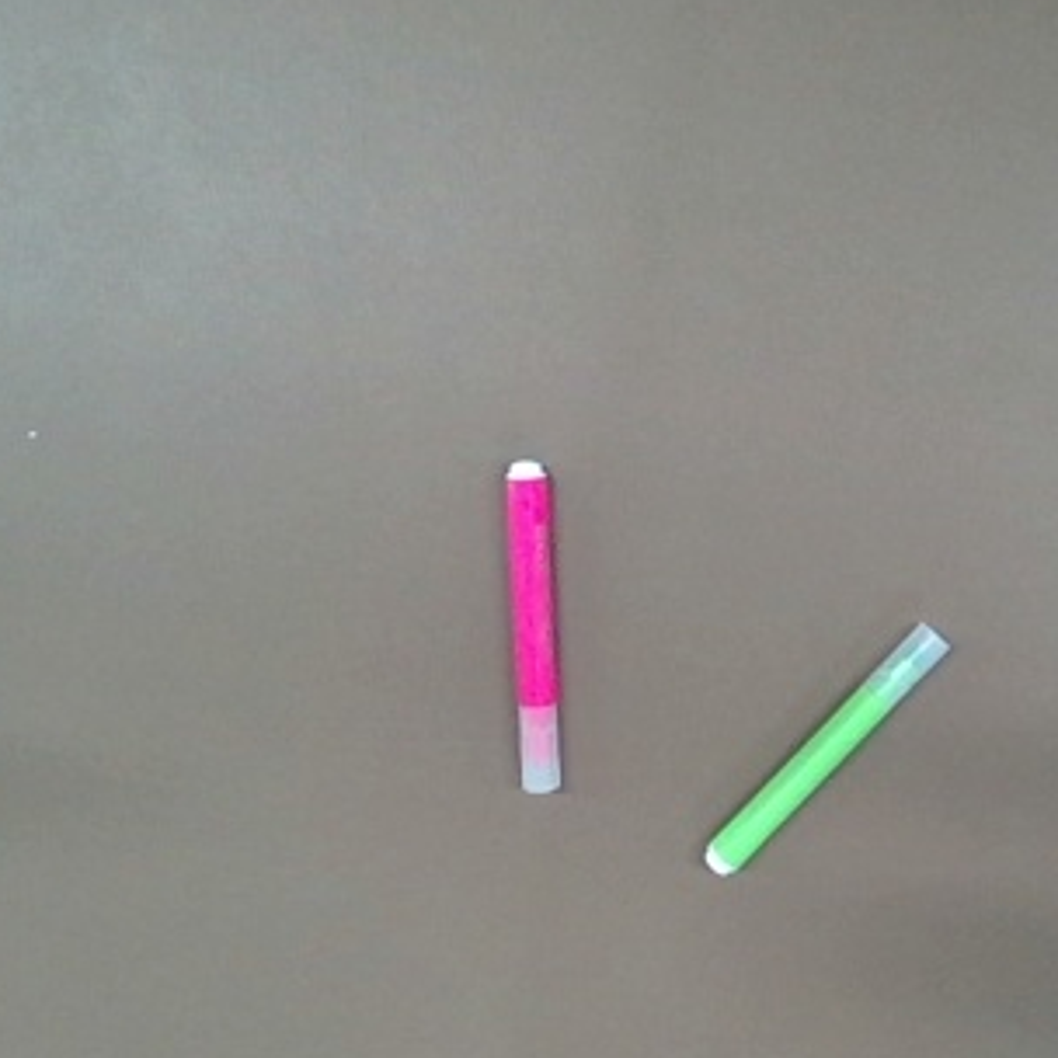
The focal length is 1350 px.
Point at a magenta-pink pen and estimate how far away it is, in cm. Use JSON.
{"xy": [523, 485], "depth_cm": 52.3}
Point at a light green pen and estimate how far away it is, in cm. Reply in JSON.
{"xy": [878, 694], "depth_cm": 54.2}
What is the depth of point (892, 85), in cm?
51.2
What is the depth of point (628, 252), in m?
0.52
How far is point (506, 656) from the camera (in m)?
0.55
